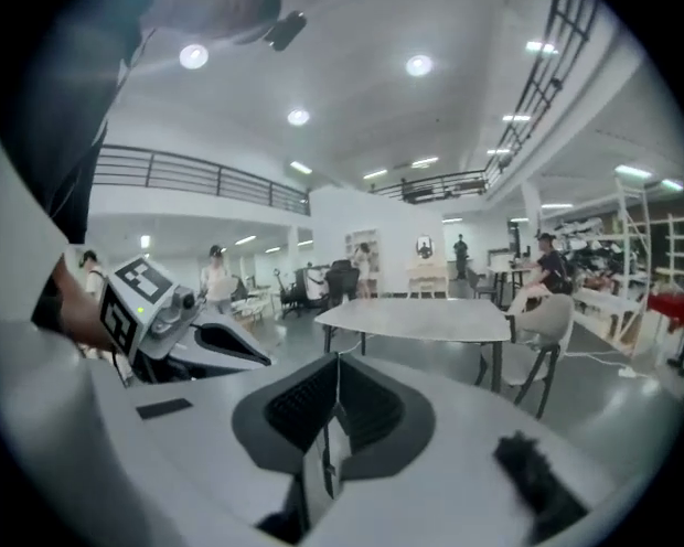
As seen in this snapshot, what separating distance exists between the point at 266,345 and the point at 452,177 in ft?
23.986

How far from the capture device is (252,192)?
3911 mm

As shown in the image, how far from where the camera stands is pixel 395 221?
13.646 ft

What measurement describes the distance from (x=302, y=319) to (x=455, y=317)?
10.824 feet

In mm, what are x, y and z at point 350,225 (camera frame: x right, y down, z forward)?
(244, -1404, 4718)

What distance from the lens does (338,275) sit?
247.1cm

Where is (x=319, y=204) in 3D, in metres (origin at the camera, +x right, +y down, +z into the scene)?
(-0.740, -2.260, 5.146)

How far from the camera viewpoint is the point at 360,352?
2.058 meters

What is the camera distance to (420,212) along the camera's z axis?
3882 millimetres

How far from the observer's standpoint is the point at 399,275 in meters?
4.314

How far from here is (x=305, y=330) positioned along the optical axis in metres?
3.040

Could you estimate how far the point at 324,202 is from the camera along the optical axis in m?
5.034

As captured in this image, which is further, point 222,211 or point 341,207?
point 341,207

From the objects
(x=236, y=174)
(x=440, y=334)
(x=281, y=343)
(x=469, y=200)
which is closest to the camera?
(x=440, y=334)

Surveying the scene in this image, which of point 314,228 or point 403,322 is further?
point 314,228

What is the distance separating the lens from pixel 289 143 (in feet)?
15.523

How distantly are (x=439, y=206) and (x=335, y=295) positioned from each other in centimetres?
489.9

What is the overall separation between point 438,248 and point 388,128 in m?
4.579

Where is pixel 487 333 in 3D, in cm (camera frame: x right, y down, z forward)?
(70.5, 29.6, 63.0)

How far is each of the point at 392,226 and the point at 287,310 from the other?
3598 mm

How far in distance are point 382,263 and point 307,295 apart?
2.226m

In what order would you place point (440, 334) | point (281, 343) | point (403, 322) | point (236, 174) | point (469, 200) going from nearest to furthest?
point (440, 334) < point (403, 322) < point (281, 343) < point (236, 174) < point (469, 200)

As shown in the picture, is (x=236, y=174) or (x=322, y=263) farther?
(x=322, y=263)
